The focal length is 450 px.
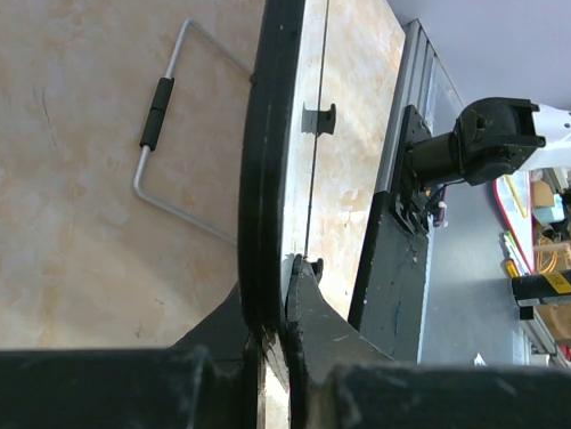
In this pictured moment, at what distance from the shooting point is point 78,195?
0.786 ft

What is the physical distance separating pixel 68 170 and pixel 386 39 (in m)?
0.532

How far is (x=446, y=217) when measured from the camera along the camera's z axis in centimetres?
66.9

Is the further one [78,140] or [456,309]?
[456,309]

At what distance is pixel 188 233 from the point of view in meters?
0.296

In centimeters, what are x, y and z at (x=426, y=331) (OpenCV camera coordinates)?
(17.1, 14.2, 54.4)

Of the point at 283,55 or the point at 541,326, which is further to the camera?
the point at 541,326

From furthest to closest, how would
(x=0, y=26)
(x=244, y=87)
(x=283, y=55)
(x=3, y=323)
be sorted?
1. (x=244, y=87)
2. (x=0, y=26)
3. (x=3, y=323)
4. (x=283, y=55)

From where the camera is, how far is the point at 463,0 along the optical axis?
2.350 ft

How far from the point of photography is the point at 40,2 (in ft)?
0.794

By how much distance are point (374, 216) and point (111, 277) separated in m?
0.328

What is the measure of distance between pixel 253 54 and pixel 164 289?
0.731 ft

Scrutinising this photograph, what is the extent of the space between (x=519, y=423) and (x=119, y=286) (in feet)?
0.807

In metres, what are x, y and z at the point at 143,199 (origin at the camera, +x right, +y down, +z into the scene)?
(-0.088, -0.010, 0.272)

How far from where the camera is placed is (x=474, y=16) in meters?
0.734

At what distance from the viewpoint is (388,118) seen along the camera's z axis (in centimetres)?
59.1

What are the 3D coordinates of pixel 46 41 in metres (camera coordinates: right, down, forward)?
(-0.132, -0.096, 0.240)

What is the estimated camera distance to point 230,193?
1.095 ft

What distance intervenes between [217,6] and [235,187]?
152 millimetres

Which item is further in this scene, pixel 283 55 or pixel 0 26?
pixel 0 26

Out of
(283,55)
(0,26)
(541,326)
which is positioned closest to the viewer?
(283,55)

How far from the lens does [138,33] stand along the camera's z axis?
292mm

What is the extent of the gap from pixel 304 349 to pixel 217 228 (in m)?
0.245
